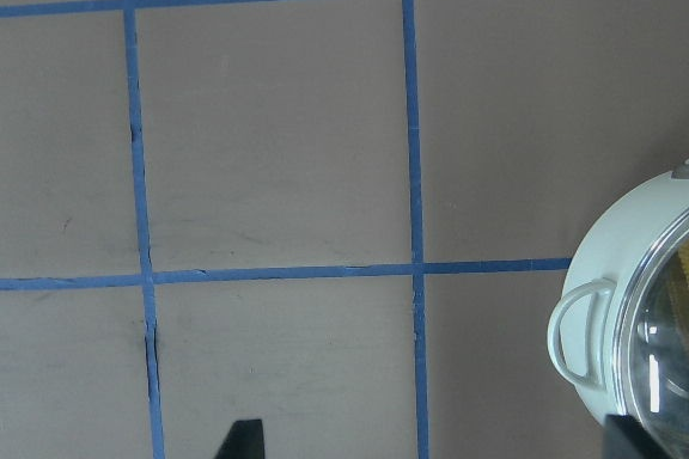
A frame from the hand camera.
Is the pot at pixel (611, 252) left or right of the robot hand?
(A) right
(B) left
(A)
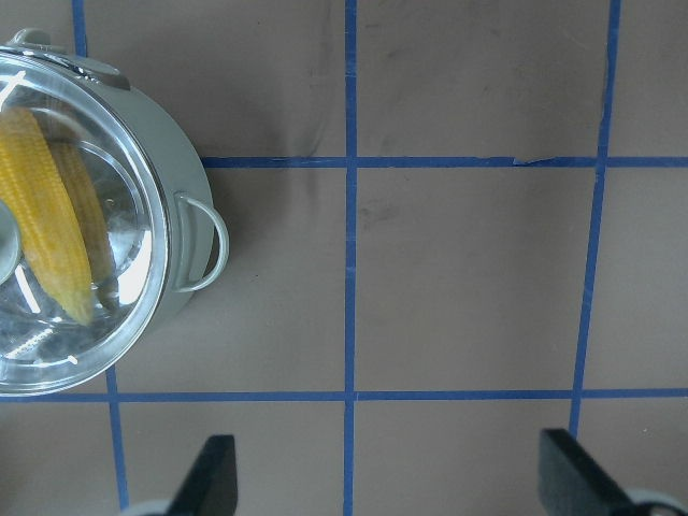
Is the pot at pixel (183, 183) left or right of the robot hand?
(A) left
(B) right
(A)
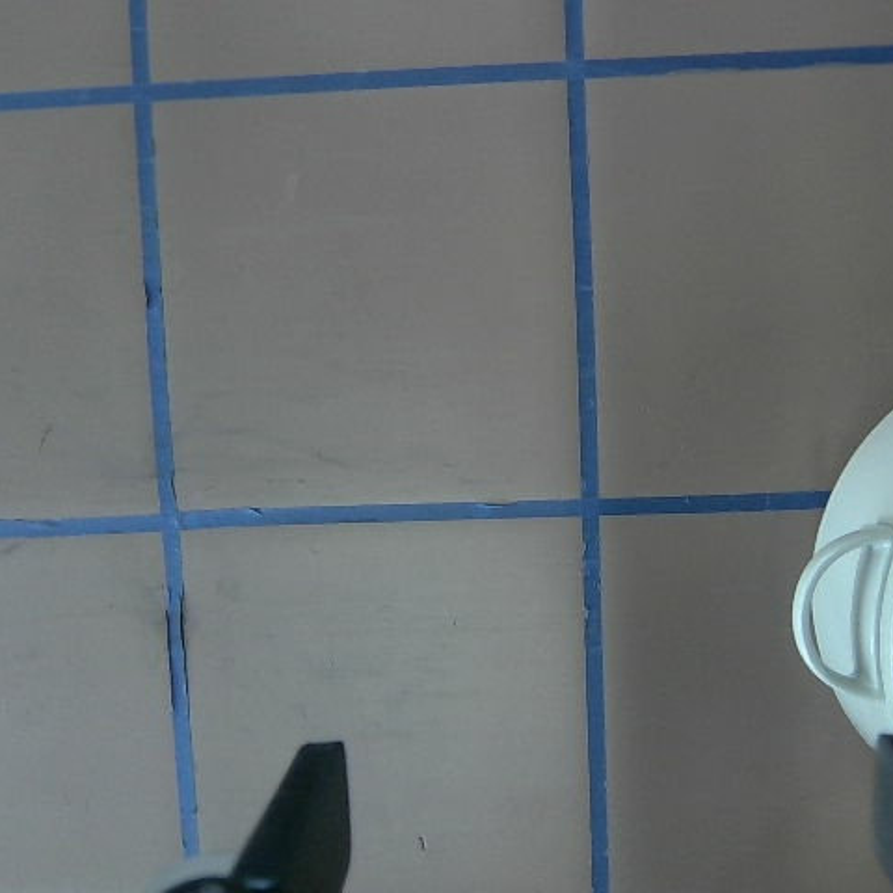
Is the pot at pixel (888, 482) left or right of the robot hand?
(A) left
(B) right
(B)
